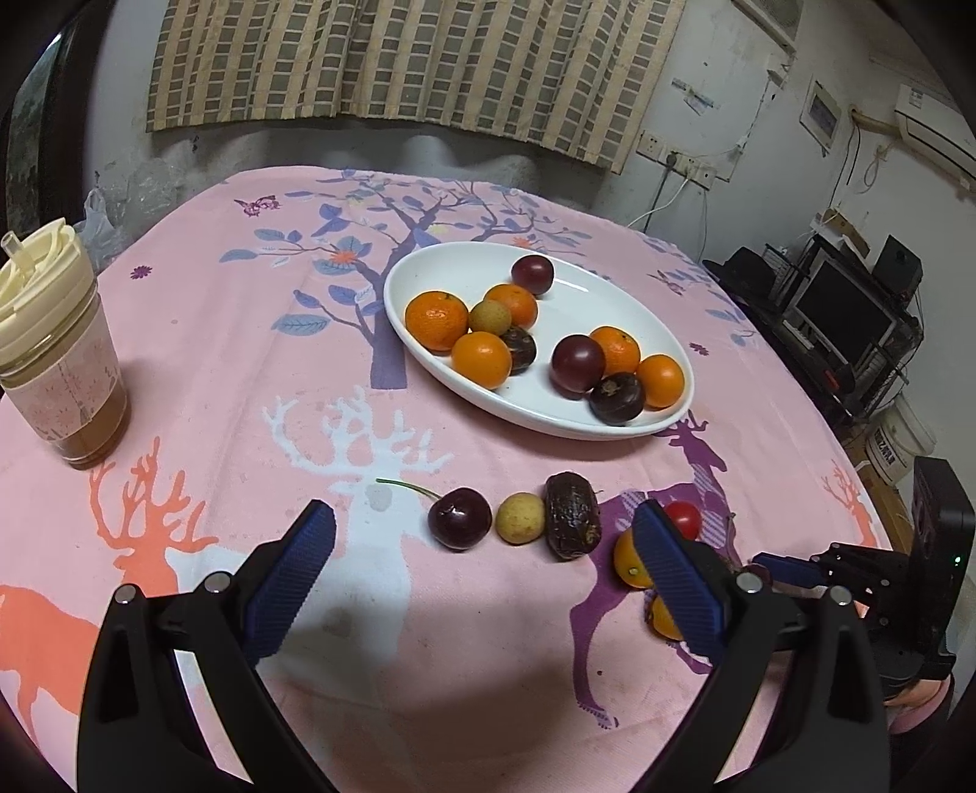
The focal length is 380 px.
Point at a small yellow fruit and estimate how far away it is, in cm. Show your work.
Location: (519, 517)
Edge pixels: (520, 492), (520, 545)
Apparent size = 545 - 492 = 53 px
Physical size ≈ 2.6 cm
Distance = focal length × physical size / apparent size = 380 × 2.6 / 53 = 18.6 cm
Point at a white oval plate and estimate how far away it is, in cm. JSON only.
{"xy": [604, 287], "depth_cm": 37.0}
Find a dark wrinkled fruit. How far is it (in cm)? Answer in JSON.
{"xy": [572, 516], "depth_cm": 16.3}
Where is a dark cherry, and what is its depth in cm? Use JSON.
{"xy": [459, 517], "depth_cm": 16.1}
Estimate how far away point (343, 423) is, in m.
0.20
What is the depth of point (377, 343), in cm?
25.7
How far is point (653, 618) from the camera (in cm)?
15.8
